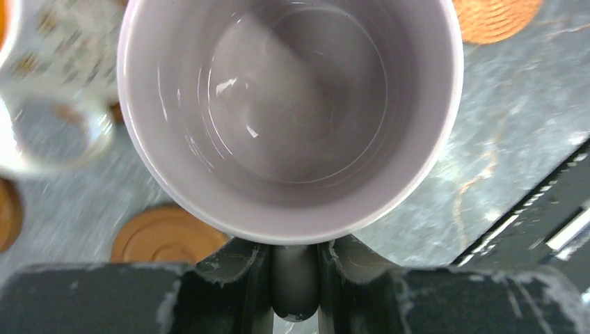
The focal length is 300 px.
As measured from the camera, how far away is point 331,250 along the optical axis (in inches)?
3.32

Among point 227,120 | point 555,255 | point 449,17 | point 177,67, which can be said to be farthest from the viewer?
point 555,255

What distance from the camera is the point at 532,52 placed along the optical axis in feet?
0.855

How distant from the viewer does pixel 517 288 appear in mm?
33

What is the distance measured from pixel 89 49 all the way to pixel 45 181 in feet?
0.523

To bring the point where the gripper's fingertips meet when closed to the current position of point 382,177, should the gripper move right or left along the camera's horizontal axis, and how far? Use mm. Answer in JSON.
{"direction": "right", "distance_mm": 27}

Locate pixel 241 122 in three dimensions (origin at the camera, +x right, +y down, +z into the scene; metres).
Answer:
(-0.026, -0.020, 0.135)

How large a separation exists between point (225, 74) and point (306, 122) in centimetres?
4.2

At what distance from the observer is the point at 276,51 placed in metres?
0.136

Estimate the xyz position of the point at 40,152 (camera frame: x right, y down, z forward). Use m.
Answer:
(-0.224, -0.014, 0.258)

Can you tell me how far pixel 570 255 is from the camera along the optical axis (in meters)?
0.292

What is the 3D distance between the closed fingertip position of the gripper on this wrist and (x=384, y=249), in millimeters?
171

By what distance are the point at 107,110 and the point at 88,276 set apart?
238 mm

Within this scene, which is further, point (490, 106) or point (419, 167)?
point (490, 106)

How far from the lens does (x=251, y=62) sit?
0.441ft

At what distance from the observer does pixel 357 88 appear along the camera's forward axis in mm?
134

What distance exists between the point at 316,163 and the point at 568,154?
282 mm

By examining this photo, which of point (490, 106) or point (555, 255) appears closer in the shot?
point (490, 106)

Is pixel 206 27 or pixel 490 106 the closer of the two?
pixel 206 27

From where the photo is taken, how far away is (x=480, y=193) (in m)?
0.282

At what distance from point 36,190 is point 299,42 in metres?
0.277

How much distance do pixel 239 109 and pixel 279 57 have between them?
30 mm

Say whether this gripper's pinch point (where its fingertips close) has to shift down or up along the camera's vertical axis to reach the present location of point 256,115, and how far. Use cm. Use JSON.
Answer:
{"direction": "up", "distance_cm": 4.2}

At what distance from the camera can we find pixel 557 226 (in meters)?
0.288

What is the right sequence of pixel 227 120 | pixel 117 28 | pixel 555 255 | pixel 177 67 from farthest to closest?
pixel 555 255
pixel 117 28
pixel 227 120
pixel 177 67

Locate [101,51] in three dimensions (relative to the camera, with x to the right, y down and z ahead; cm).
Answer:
(-12.1, -7.1, 18.1)

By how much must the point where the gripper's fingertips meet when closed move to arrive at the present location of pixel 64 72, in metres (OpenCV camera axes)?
(-0.125, -0.070, 0.011)
